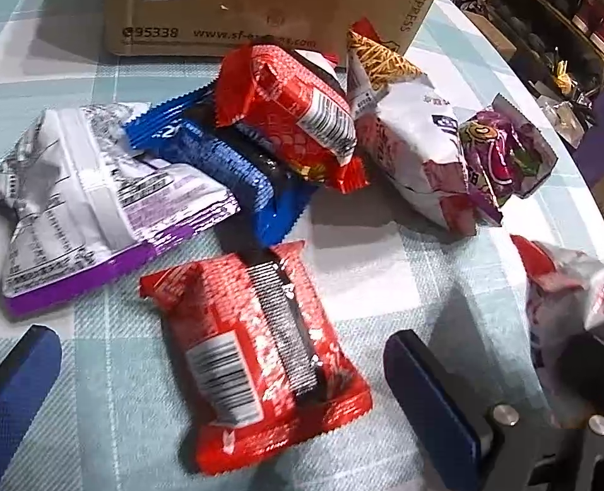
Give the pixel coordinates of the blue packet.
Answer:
(233,168)

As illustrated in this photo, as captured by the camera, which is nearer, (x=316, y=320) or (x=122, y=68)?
(x=316, y=320)

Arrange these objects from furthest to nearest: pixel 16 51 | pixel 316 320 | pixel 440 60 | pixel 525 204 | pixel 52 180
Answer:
pixel 440 60 > pixel 525 204 > pixel 16 51 > pixel 316 320 > pixel 52 180

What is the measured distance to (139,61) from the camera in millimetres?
200

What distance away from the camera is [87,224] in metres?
0.108

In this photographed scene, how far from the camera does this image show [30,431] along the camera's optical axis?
10.1cm

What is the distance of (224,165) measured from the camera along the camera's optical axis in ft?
0.477

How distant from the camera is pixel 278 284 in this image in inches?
5.14

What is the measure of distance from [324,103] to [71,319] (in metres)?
0.129

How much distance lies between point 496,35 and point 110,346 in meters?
1.717

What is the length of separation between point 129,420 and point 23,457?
1.73 inches

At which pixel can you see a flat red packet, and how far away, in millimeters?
(257,358), 118 millimeters

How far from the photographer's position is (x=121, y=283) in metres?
0.139

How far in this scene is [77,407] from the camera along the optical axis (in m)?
0.113

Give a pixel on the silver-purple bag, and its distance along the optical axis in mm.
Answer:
[99, 207], 107 mm

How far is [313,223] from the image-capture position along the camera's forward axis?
0.184m

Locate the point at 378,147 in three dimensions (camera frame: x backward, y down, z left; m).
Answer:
(-0.169, -0.043, -0.036)

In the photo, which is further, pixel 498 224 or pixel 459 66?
pixel 459 66

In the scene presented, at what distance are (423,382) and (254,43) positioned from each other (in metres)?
0.202

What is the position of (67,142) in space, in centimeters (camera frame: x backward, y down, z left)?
(-10.5, -3.3, 7.3)
